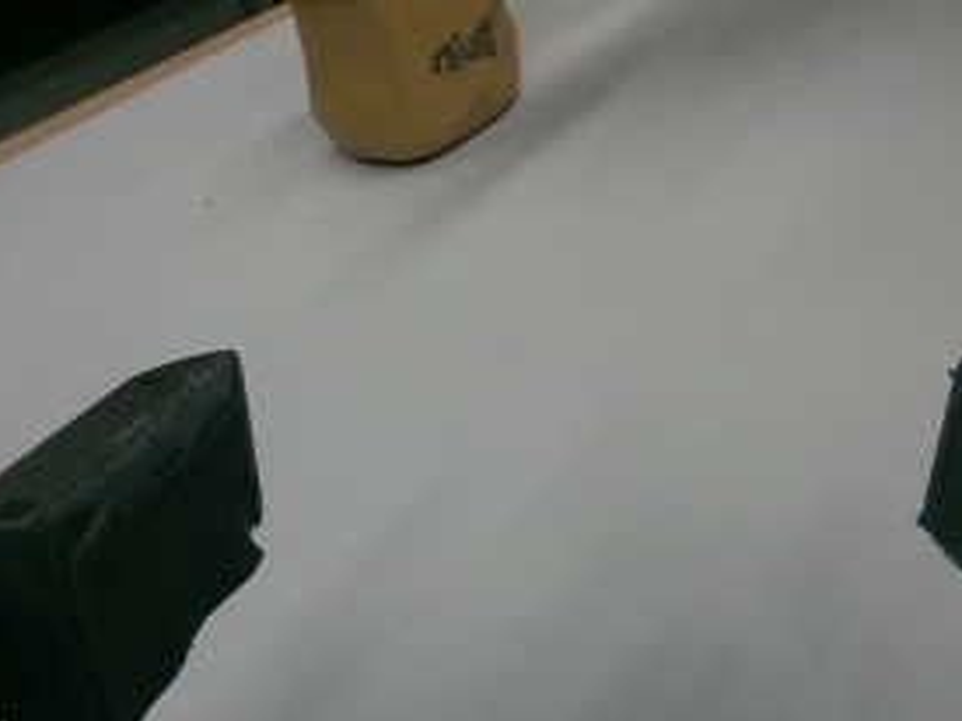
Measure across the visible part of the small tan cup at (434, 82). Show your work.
Physical size ≈ 8.0 cm
Edges: (309, 82), (519, 82)
Size in pixels = 519 − 309 = 210 px
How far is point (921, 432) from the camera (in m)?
0.165
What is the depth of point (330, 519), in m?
0.175
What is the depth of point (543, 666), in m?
0.142
